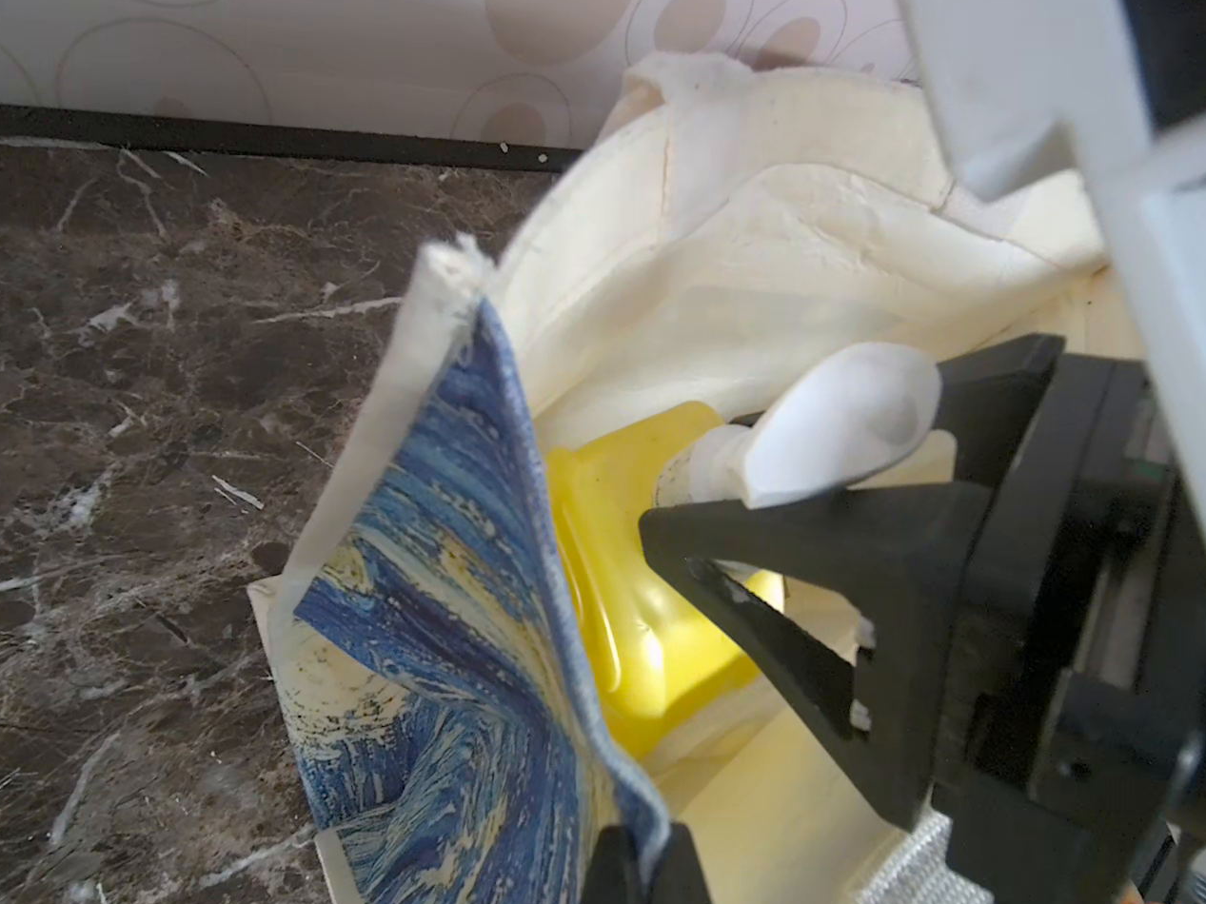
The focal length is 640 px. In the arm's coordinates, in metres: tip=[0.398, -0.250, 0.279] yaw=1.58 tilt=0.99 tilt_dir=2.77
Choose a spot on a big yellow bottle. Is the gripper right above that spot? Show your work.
Big yellow bottle: pixel (663, 658)
Where the gripper would land: (365, 821)
Gap right in the picture ≈ 0.036 m
Gap up in the picture ≈ 0.040 m
Picture right, in the arm's axes = (cos(yaw), sin(yaw)) = (cos(1.58), sin(1.58)) = (-0.009, 1.000)
Picture up, in the arm's axes = (-sin(yaw), cos(yaw)) = (-1.000, -0.009)
Move = gap right · picture right + gap up · picture up = 0.036 · (-0.009, 1.000) + 0.040 · (-1.000, -0.009) = (-0.040, 0.036) m
New position = tip + move = (0.398, -0.250) + (-0.040, 0.036) = (0.358, -0.214) m
Distance to move = √((-0.040)² + 0.036²) = 0.054 m
Lined up (within 0.02 m)? 0.054 ≥ 0.02, so no
